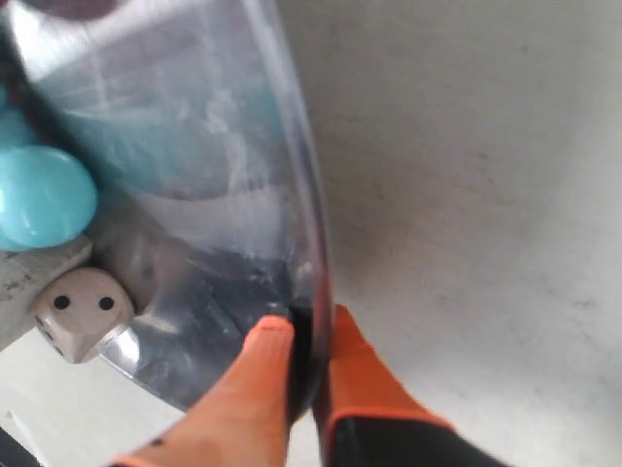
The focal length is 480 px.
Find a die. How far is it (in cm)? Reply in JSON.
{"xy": [85, 308], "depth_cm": 17.6}
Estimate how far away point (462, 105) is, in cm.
9.9
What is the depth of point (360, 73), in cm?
10.8
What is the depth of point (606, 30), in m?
0.08
